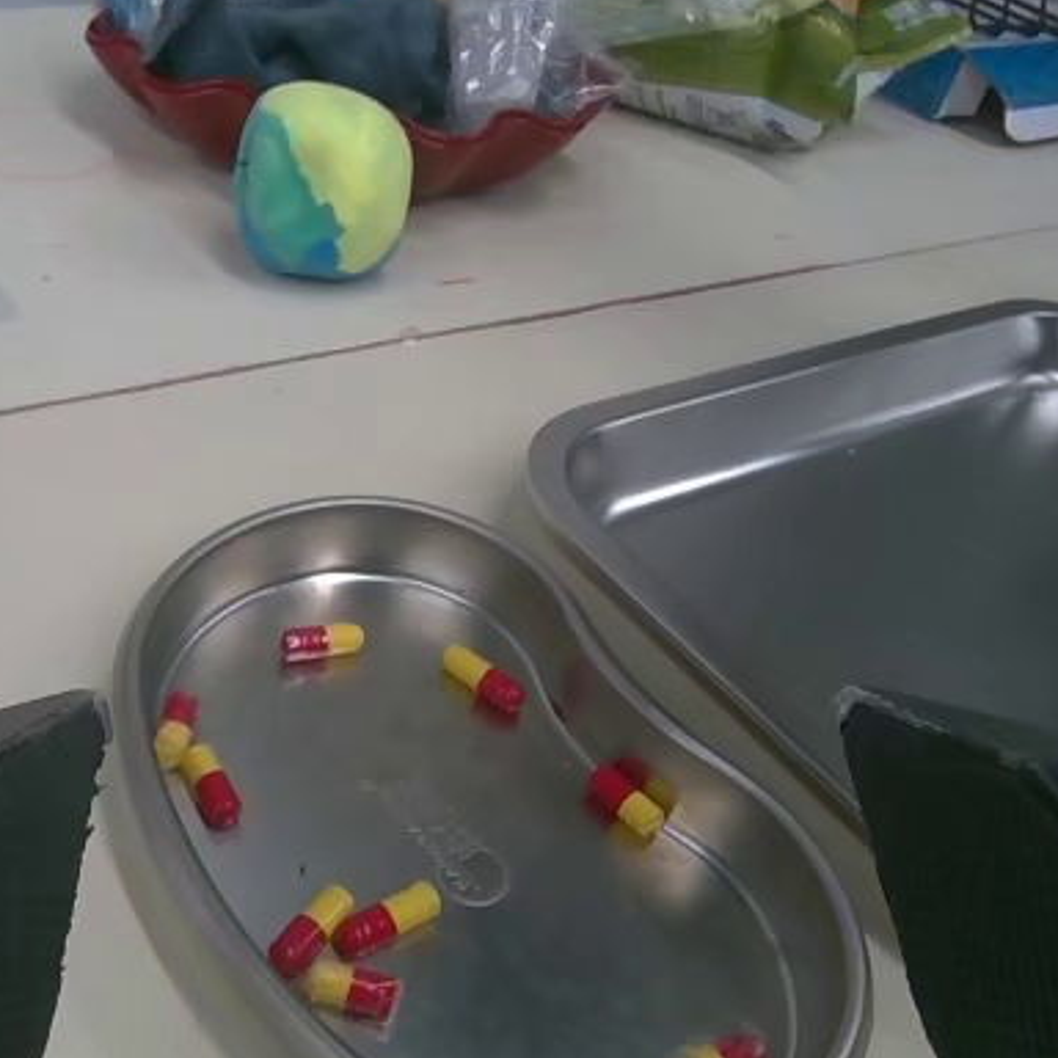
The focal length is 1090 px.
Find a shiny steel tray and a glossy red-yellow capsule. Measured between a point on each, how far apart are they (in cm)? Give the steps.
Shiny steel tray: at (582, 954), depth ≈ 21.5 cm
Glossy red-yellow capsule: at (417, 902), depth ≈ 21.4 cm
Offset in the image plane ≈ 3.4 cm
Depth offset = 21.5 − 21.4 = 0.1 cm
Distance = √(offset in the image plane² + depth offset²) = √(3.4² + 0.1²) = 3.4 cm
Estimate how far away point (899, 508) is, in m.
0.35
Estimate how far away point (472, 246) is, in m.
0.45
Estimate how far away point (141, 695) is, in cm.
22.5
